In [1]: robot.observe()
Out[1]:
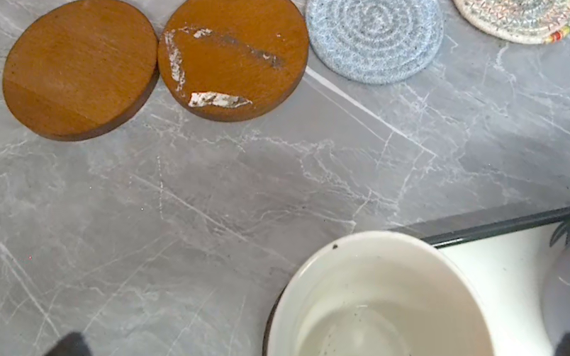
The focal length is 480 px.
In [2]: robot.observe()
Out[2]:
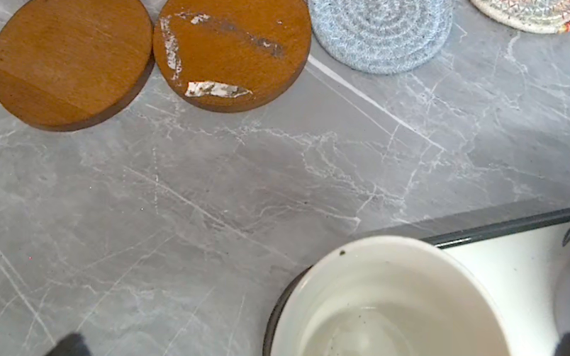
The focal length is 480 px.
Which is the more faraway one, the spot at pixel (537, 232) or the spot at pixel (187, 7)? the spot at pixel (187, 7)
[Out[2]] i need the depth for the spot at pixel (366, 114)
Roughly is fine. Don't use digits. three hundred nine millimetres
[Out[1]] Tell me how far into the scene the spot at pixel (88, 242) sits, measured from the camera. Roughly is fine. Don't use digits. three hundred seventeen millimetres
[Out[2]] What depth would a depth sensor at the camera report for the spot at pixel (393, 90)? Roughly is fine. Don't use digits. three hundred twelve millimetres
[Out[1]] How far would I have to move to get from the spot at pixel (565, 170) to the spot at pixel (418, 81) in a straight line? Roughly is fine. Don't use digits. one hundred ten millimetres
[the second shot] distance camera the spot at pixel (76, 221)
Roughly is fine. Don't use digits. three hundred six millimetres
